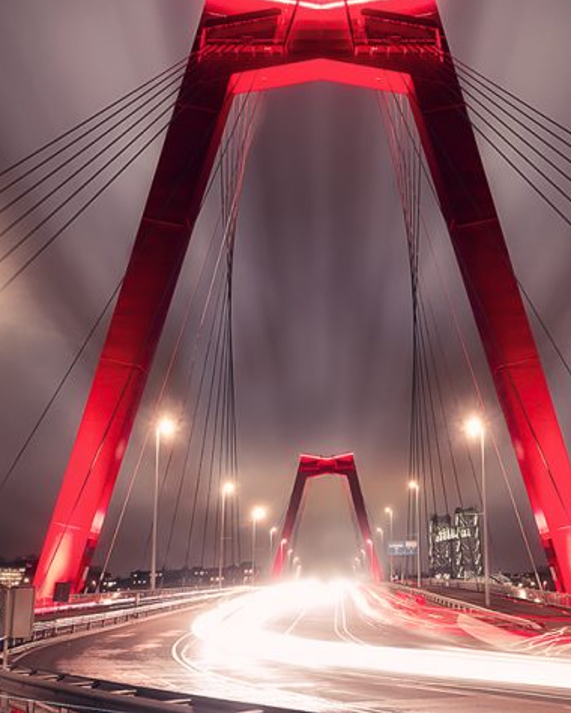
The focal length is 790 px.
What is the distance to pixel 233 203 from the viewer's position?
1857 inches

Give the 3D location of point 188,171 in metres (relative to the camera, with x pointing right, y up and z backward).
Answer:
(-3.95, 7.55, -32.59)

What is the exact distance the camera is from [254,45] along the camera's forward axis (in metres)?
33.5

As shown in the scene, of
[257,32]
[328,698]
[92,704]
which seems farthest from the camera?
[257,32]

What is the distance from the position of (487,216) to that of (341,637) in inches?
655

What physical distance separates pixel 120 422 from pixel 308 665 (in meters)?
14.5

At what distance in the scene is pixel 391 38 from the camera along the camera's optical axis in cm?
3324

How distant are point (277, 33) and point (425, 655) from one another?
25.7 metres

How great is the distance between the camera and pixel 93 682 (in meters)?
8.09

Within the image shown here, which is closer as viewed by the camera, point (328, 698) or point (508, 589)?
point (328, 698)

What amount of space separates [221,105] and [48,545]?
1868 centimetres

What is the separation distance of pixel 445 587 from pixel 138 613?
35.6 metres

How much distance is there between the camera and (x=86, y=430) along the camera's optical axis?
28740 millimetres

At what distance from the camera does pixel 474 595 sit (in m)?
48.5

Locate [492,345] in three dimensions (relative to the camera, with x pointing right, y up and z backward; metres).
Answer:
(7.72, 0.39, -29.13)

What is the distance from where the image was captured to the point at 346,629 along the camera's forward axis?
29320mm

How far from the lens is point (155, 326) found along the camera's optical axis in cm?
3076

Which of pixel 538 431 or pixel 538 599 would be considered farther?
pixel 538 599

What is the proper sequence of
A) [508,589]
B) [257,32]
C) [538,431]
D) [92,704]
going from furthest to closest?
[508,589], [257,32], [538,431], [92,704]

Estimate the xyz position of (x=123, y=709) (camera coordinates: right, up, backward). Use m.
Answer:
(-1.38, -3.02, -6.72)

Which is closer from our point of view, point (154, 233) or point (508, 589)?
point (154, 233)

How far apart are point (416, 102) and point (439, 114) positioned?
1258 millimetres

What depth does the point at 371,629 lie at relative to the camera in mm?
28985
